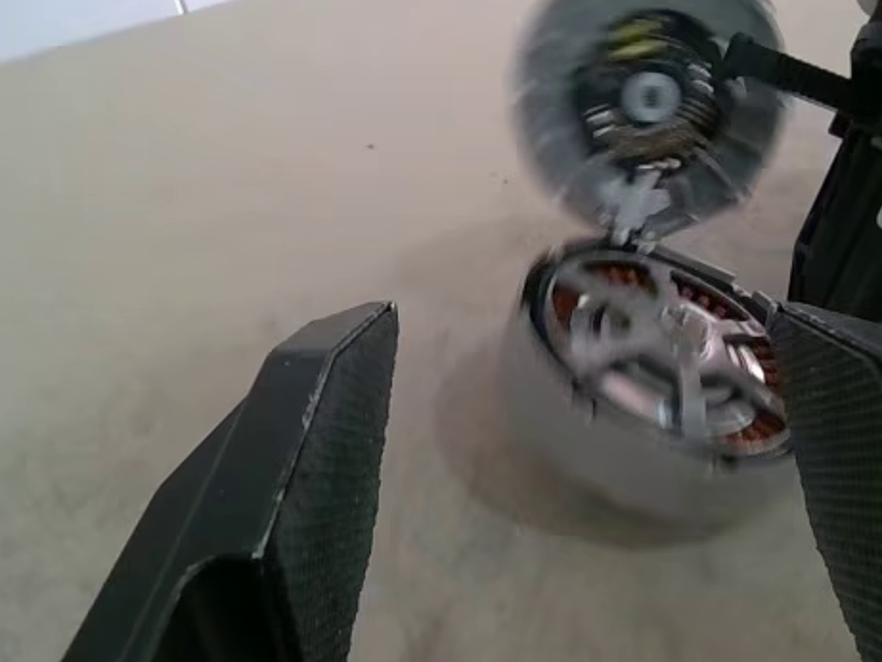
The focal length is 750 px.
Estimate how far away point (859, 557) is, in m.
0.076
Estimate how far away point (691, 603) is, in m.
0.174
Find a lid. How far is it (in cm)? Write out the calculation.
Pixel: (638, 136)
Edge pixels: (522, 145), (777, 35)
Span in the image = √((777 − 522)² + (145 − 35)²) = 278 px
True span ≈ 7.5 cm
Distance from the camera = focal length × true span ÷ span in the image = 750 × 7.5 ÷ 278 = 20.2 cm
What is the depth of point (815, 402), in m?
0.090
